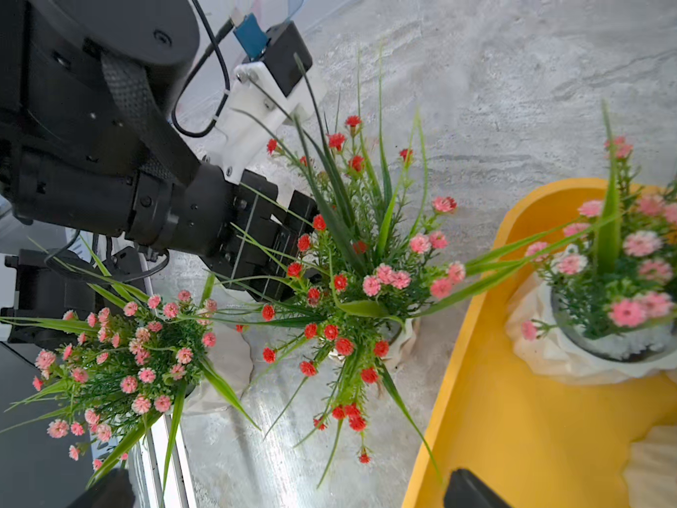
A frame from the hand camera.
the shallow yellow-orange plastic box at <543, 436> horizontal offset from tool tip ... right by 19.3 centimeters
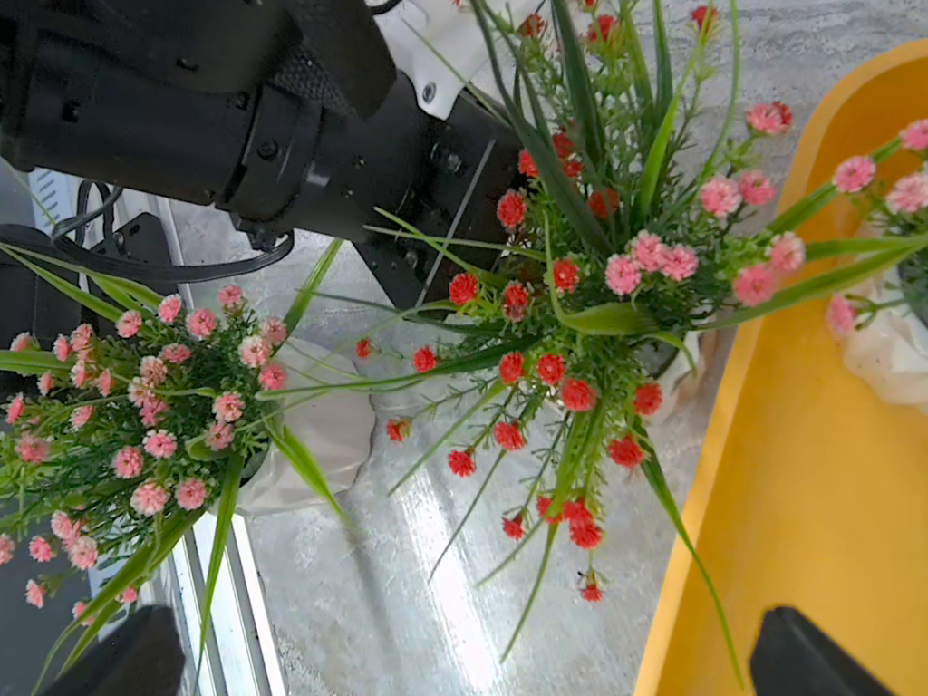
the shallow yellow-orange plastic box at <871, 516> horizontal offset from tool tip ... right by 16.8 centimeters
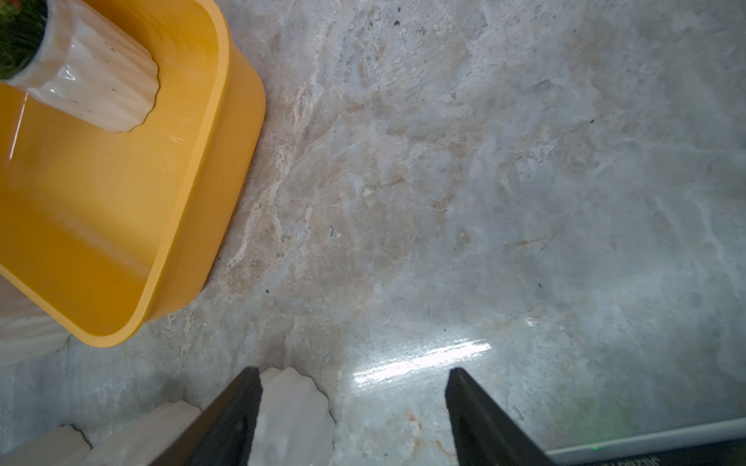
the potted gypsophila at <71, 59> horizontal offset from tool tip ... left by 24.0 centimeters
